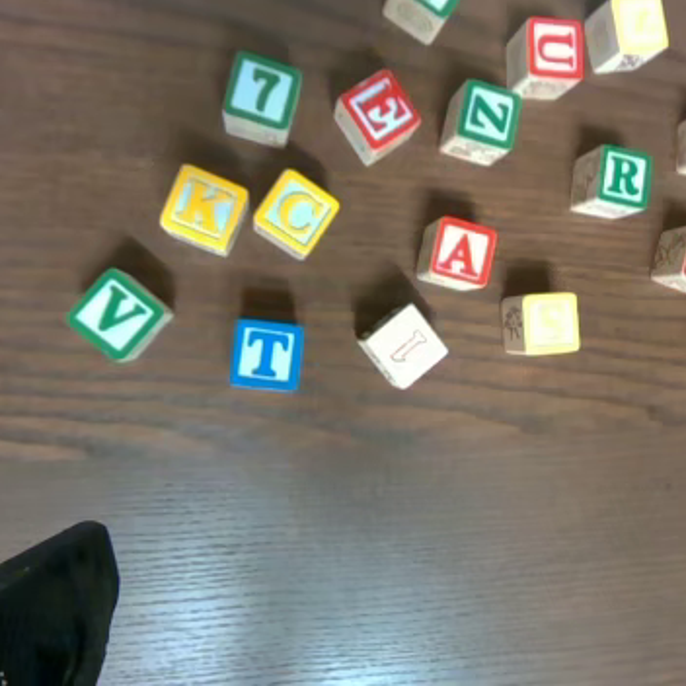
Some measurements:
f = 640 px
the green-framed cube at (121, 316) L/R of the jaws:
left
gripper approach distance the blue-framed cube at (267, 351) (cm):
18.3
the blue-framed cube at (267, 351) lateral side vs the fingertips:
left
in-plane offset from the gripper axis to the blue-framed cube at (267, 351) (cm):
left 6.7 / down 6.0
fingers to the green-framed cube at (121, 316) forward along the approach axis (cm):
17.6
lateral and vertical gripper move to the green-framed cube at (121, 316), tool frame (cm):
left 12.7 / down 4.0
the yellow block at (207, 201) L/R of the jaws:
left
